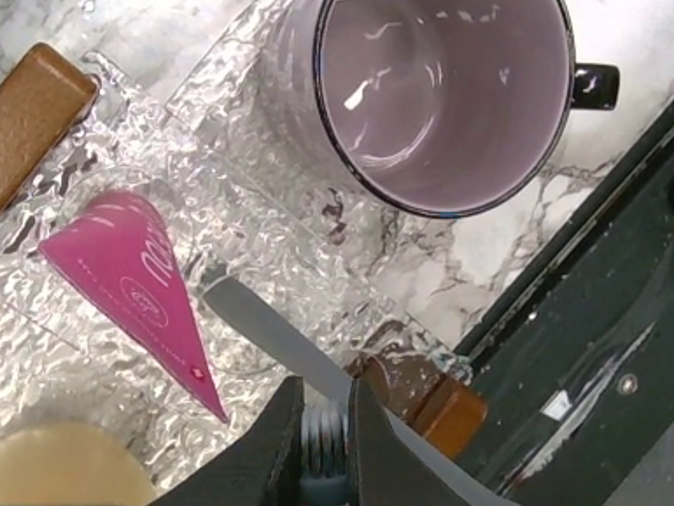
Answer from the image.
Between the spot at (517, 230) and the spot at (428, 480), the lens is nearest to the spot at (428, 480).
The estimated depth of the spot at (422, 274) from the camera is 32.0 cm.
When the spot at (293, 345) and the spot at (377, 478) are compared by camera distance, the farther is the spot at (293, 345).
The distance between the camera and the spot at (386, 274) comes out to 31.4 cm.
The spot at (422, 274) lies at a distance from the spot at (293, 345) of about 11.1 cm.
In this image, the depth of the spot at (344, 4) is roughly 27.9 cm.
